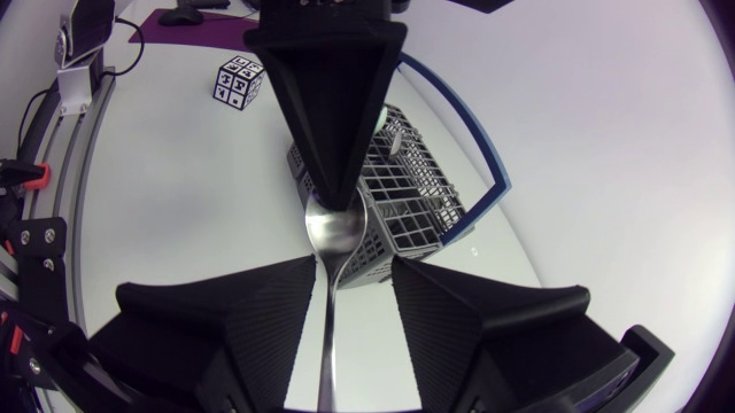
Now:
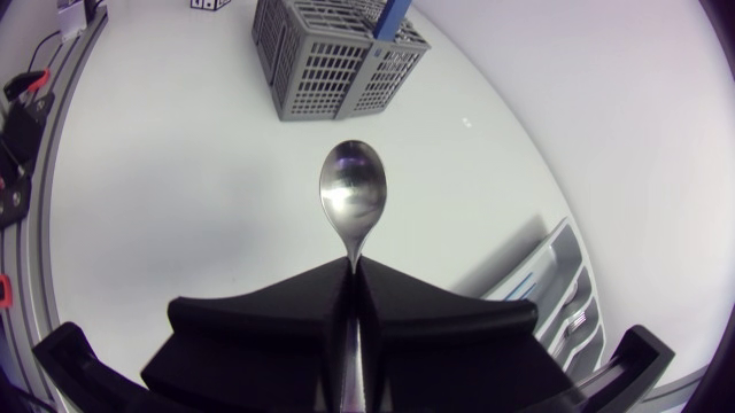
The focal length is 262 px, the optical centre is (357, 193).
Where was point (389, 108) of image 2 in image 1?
hidden
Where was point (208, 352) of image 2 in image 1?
on the gripper
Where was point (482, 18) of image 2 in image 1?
[492, 125]
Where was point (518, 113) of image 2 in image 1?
[512, 221]
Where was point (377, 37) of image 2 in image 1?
[445, 245]
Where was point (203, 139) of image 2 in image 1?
hidden
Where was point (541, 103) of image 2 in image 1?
[535, 215]
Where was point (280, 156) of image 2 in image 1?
[339, 328]
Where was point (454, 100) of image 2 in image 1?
hidden
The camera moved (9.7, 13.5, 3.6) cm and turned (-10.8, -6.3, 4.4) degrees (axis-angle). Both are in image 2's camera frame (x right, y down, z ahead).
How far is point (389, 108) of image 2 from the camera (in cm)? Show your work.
Same point in image 1: hidden, so can't triangulate
Depth by eye ≈ 35.5 cm
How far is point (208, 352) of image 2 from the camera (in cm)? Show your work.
Same point in image 1: it moves with the camera, so can't triangulate
Depth by eye ≈ 3.6 cm
